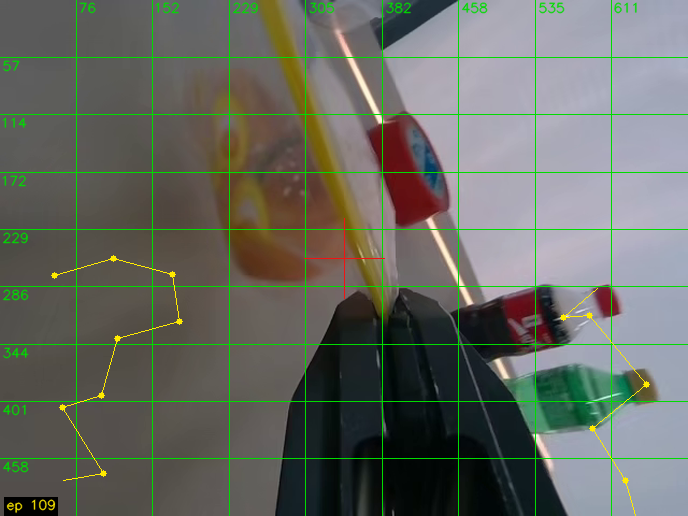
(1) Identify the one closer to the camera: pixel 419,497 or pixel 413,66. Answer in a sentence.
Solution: Pixel 419,497 and pixel 413,66 differ in depth, and the closer of them is pixel 419,497.
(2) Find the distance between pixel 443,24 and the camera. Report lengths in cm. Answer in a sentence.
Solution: Pixel 443,24 lies at roughly 76.4 centimeters from the camera.
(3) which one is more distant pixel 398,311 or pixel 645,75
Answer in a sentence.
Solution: Between pixel 398,311 and pixel 645,75, the one lying at greater depth is pixel 645,75.
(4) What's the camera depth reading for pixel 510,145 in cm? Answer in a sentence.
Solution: Pixel 510,145 appears at a camera distance of 74.5 centimeters.
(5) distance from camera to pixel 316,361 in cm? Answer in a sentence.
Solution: Pixel 316,361 lies at roughly 6.9 centimeters from the camera.
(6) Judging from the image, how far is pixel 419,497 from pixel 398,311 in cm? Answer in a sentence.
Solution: The Euclidean distance from pixel 419,497 to pixel 398,311 measures 3.0 centimeters.
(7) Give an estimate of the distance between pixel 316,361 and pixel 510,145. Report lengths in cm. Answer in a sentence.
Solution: Pixel 316,361 and pixel 510,145 sit about 77.2 centimeters from each other.
